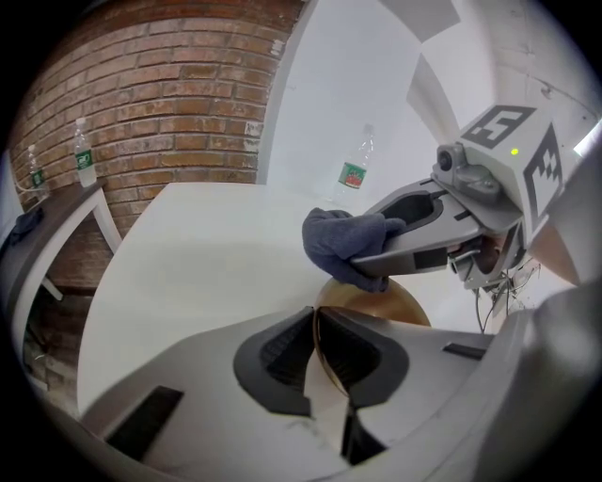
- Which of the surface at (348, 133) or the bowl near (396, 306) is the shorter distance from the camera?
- The bowl near (396, 306)
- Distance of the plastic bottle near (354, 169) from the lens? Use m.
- 0.326 m
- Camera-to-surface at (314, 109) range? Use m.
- 0.284 m
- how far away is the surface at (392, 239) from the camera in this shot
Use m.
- 0.097 m
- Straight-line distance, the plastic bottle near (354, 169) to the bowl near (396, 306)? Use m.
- 0.313 m
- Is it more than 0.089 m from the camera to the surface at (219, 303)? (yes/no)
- Yes
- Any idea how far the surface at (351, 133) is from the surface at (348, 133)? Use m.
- 0.011 m
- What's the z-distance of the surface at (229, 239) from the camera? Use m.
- 0.183 m
